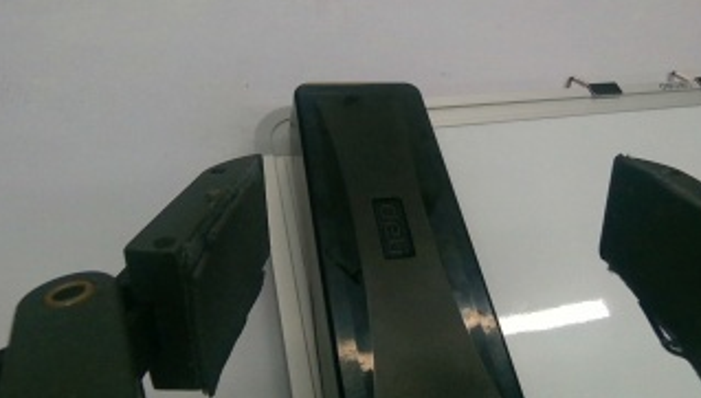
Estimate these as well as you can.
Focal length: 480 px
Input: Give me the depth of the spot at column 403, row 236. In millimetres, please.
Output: It's about 147 millimetres away.
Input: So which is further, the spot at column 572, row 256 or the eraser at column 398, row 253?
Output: The spot at column 572, row 256 sits farther back.
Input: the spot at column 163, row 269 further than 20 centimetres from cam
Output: no
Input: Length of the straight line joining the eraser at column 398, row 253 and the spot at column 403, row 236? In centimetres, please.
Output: Somewhere around 0.6 centimetres.
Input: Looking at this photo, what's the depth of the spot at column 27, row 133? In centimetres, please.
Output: Around 19.8 centimetres.
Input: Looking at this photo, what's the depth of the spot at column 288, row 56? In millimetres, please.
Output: Close to 240 millimetres.
